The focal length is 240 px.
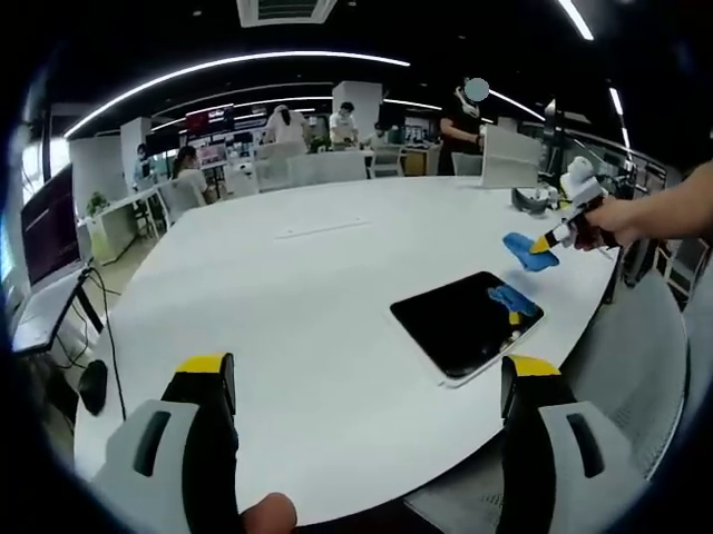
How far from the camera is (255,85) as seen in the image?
3.605m

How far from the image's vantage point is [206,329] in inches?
12.46

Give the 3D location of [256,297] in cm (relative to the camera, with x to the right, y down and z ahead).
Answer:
(-20.0, 6.2, 39.6)

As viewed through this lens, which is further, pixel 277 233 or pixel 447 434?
pixel 277 233

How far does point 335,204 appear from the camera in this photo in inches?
35.16

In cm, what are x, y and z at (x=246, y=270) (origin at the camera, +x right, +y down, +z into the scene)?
(-26.4, 1.6, 47.5)

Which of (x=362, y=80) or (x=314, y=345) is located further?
(x=362, y=80)

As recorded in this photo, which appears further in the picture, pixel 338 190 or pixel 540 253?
pixel 338 190

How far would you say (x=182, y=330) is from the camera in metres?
0.309

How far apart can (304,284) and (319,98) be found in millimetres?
5834

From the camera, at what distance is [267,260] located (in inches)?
20.19

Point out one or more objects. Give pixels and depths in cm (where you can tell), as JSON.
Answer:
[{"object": "white table", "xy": [301, 289], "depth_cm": 41.7}, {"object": "mirror", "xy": [466, 323]}]

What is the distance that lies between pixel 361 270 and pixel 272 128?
240.9 cm

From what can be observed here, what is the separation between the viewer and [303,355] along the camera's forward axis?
28.8cm

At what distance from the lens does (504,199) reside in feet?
3.302

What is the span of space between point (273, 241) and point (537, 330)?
631 millimetres

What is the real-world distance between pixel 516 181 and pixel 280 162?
5.842 feet

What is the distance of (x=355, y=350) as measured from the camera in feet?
0.970
